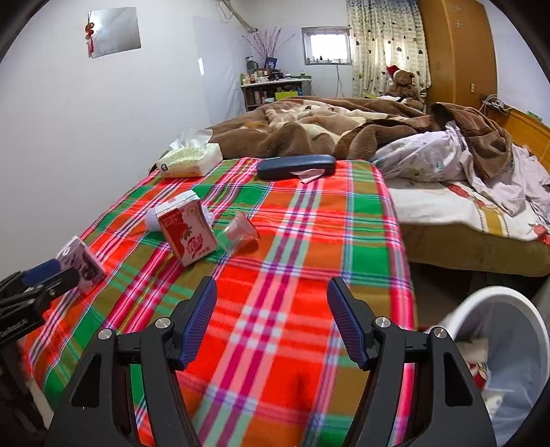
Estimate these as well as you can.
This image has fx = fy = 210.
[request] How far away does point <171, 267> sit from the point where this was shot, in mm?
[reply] Approximately 239 mm.
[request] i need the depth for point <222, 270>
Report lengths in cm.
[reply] Approximately 22.8 cm.
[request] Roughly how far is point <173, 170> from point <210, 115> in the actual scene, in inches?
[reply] Approximately 60.5 in.
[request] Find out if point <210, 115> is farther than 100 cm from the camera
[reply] Yes.
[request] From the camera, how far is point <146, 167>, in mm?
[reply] Approximately 1187 mm.
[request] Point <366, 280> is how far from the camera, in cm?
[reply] Approximately 19.0 cm.
